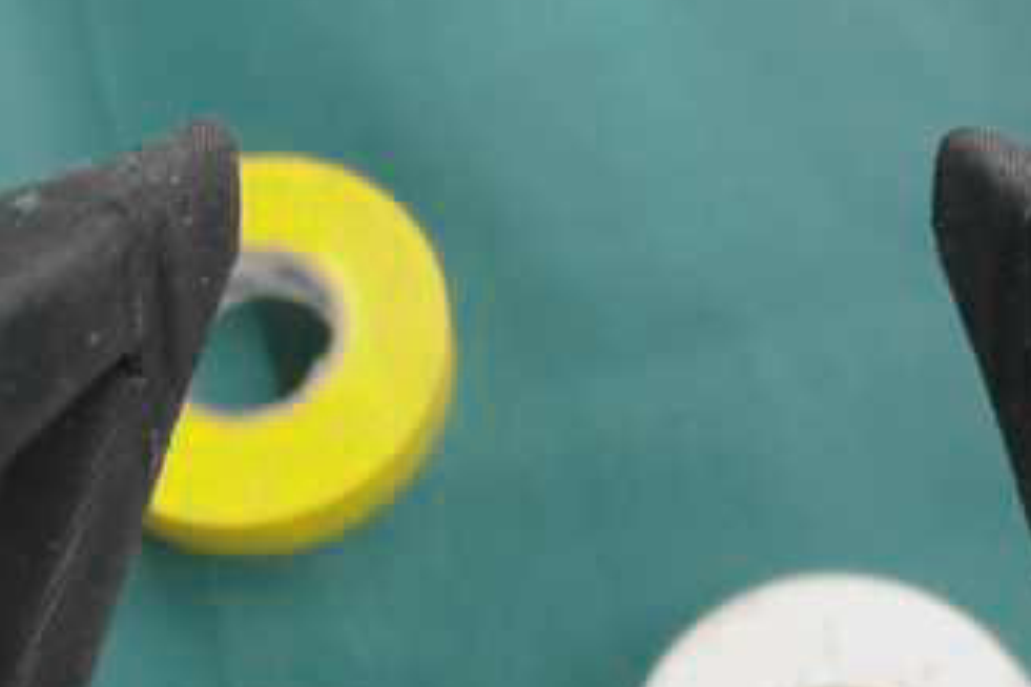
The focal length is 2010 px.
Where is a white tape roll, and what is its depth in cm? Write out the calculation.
Pixel: (818, 653)
Opposite edges: (654, 669), (1019, 669)
Apparent size = 1019 - 654 = 365 px
True size ~ 6.2 cm
Distance = focal length * true size / apparent size = 2010 * 6.2 / 365 = 34.1 cm
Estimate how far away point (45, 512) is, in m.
0.13
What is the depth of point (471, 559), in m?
0.37
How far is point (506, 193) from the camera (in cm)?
41.1
